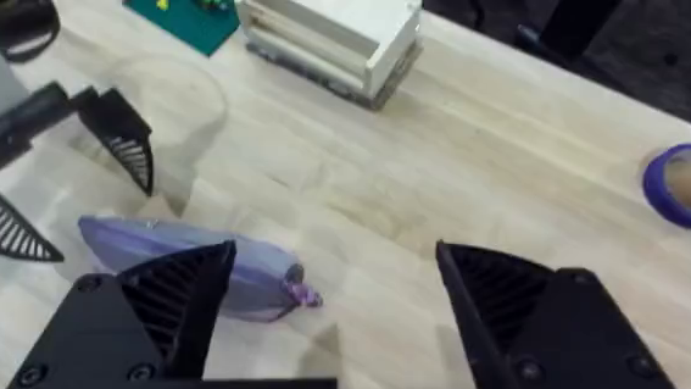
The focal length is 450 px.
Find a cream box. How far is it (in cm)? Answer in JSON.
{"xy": [333, 35], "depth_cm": 51.0}
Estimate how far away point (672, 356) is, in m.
0.449
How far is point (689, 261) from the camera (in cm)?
48.2
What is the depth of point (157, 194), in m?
0.522
